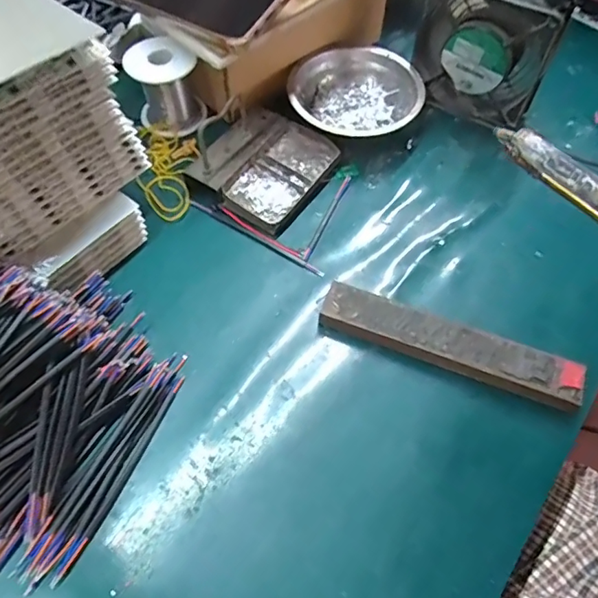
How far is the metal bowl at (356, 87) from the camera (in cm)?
50.2
